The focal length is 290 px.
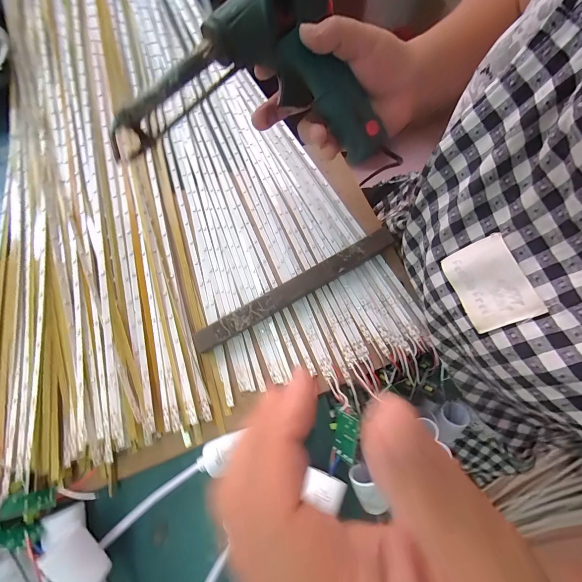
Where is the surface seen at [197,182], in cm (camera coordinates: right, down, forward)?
(-10.9, -12.7, 34.2)

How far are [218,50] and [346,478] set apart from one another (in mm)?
343

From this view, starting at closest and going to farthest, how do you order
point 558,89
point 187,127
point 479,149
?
point 558,89, point 479,149, point 187,127

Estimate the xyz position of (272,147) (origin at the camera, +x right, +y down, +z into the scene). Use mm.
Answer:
(-21, -169, 348)

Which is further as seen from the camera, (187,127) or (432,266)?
(187,127)

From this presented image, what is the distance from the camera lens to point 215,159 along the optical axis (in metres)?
0.35

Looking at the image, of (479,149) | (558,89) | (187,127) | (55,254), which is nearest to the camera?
(558,89)

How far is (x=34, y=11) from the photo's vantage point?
0.38m

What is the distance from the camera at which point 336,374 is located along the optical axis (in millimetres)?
277

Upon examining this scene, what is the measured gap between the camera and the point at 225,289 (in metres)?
0.31

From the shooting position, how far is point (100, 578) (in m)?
0.22

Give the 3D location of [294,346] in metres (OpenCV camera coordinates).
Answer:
(0.004, 0.054, 0.289)

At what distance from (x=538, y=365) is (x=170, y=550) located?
31.5 cm

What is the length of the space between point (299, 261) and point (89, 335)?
0.21m

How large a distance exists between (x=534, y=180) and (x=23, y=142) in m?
0.51

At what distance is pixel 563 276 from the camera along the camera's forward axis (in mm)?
171

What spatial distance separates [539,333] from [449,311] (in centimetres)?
5.2

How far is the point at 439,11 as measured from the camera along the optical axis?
2.855ft

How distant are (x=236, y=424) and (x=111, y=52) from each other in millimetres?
474

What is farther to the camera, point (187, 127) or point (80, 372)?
point (187, 127)

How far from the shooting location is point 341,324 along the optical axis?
0.29 meters

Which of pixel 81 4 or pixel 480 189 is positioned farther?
pixel 81 4

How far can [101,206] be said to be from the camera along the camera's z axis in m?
0.32
